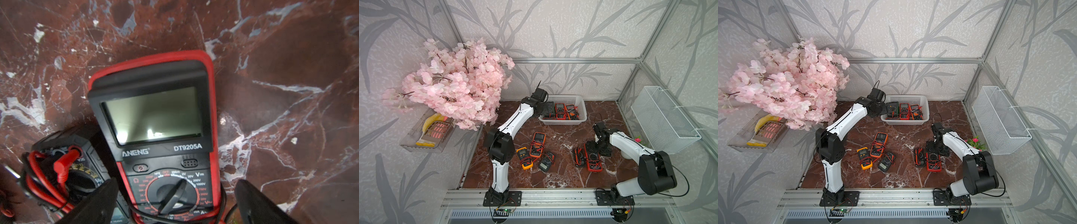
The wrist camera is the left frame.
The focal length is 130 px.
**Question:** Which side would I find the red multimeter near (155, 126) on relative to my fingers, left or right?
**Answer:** left

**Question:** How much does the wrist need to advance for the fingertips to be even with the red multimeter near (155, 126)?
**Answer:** 1.4 cm

